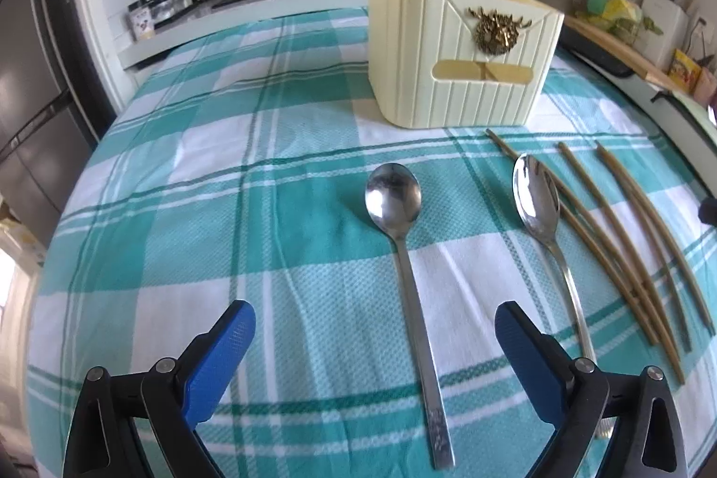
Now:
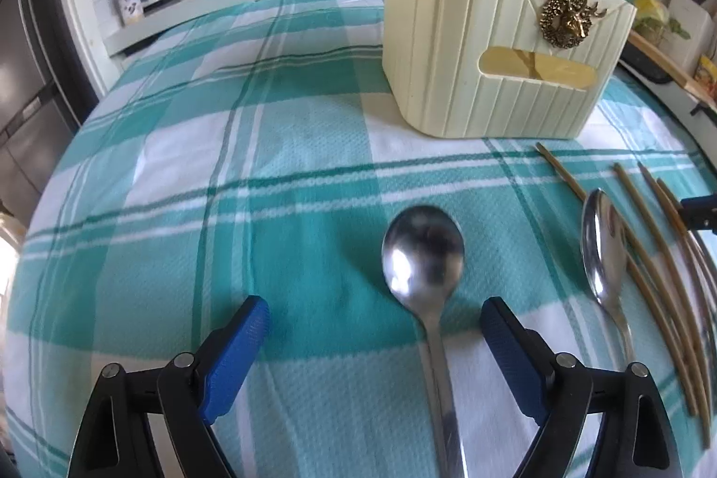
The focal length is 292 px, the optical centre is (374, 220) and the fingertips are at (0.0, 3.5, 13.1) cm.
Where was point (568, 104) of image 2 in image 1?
[510, 97]
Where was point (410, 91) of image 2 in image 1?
[386, 96]
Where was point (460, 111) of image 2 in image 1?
[423, 108]
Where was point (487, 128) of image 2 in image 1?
[445, 119]
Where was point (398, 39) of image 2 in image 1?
[377, 59]
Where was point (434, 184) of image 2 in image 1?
[403, 158]
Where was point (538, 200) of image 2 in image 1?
[483, 167]
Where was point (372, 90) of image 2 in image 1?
[360, 97]
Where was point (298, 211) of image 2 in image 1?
[309, 177]
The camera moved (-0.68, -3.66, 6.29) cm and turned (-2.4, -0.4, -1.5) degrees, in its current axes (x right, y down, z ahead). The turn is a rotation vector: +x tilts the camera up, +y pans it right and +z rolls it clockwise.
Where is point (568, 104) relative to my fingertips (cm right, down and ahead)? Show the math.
Match in image 1: (510, 97)
Lens distortion: too large to triangulate
Estimated depth ≈ 15.7 cm
Right of the camera ≈ 13.5 cm
Down from the camera ≈ -8.0 cm
Offset = (right, down, depth) − fingertips = (13.5, -8.0, 15.7) − (0.0, 3.5, 13.1) = (13.5, -11.5, 2.6) cm
If I closed now, would that point be between the fingertips? no
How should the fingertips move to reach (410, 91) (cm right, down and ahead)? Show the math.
Match in image 1: (386, 96)
Lens distortion: small
With the camera's turn undone = (386, 96) rotated by (2.4, 0.4, 1.5) degrees = (392, 82)
Parallax in x = 392 − 410 = -18 px
Pixels from centre = 392 − 374 = 18 px
Depth = (focal length × move right − pixels from centre × move ahead) ÷ parallax = (292 × (-0.68) − 18 × 6.29) ÷ (-18) = (-198.56 − 113.22) ÷ (-18) = -311.78 ÷ (-18) = 17.3 cm
Right of the camera ≈ 2.3 cm
Down from the camera ≈ -8.3 cm
Offset = (right, down, depth) − fingertips = (2.3, -8.3, 17.3) − (0.0, 3.5, 13.1) = (2.3, -11.8, 4.2) cm
If I closed now, would that point be between the fingertips? no
